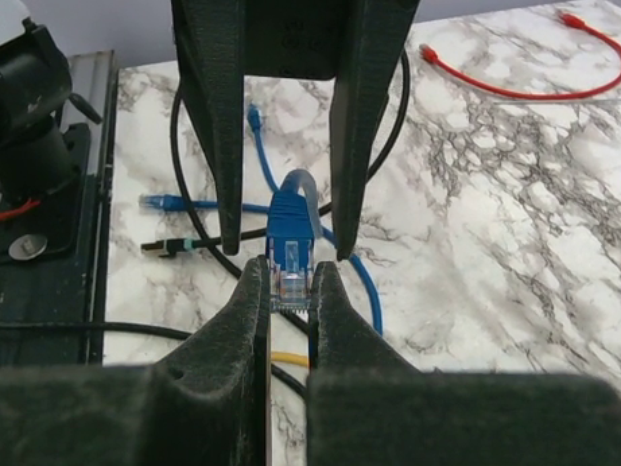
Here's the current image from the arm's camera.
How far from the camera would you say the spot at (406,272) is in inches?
Along the camera's viewing axis, the spot at (406,272) is 16 in out.
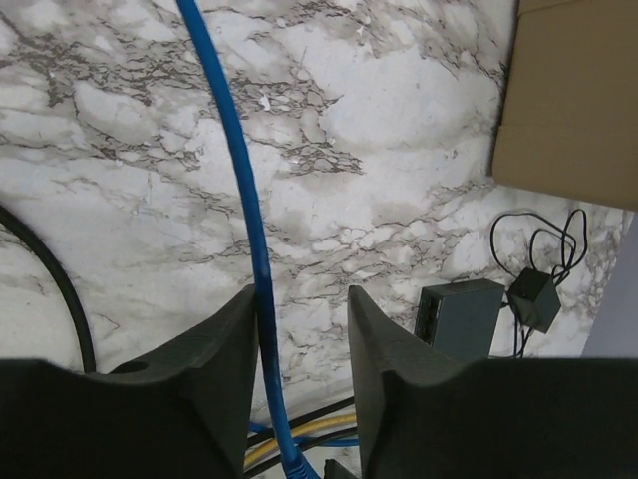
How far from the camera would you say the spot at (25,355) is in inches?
Along the camera's viewing axis, the spot at (25,355) is 8 in out.
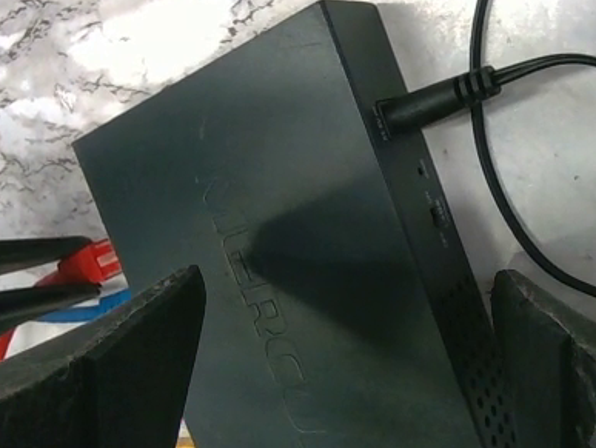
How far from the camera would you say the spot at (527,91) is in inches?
Along the camera's viewing axis, the spot at (527,91) is 5 in out.
